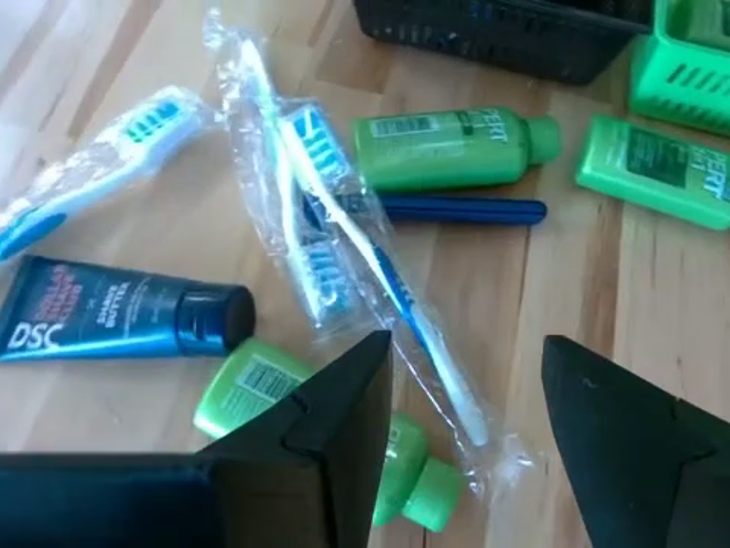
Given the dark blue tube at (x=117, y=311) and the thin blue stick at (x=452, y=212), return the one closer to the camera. the dark blue tube
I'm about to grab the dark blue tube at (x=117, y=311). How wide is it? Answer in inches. approximately 1.4 in
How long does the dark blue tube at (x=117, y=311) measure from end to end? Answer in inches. approximately 4.0 in
